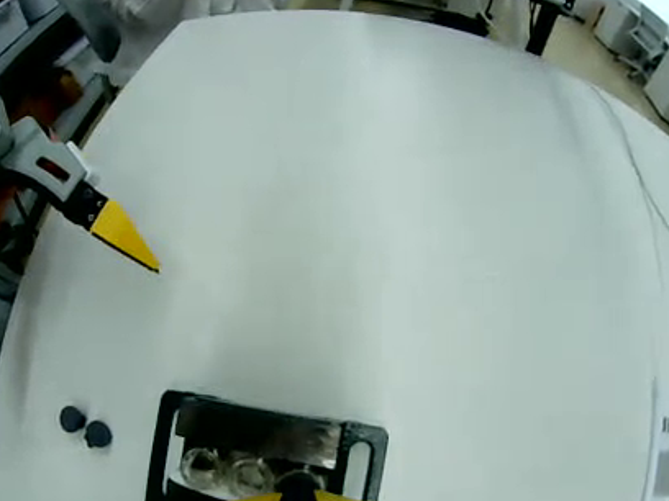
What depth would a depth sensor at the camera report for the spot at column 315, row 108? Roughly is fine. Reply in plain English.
Depth: 11 in.

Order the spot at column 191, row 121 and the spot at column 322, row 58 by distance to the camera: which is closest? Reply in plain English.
The spot at column 191, row 121, I think.

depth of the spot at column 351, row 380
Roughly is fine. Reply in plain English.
Approximately 7 in.

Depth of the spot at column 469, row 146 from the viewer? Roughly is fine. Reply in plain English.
Around 11 in.

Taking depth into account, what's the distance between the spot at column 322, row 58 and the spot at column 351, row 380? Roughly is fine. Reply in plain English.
I get 13 in.

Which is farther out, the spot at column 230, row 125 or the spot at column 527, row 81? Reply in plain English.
The spot at column 527, row 81, by depth.

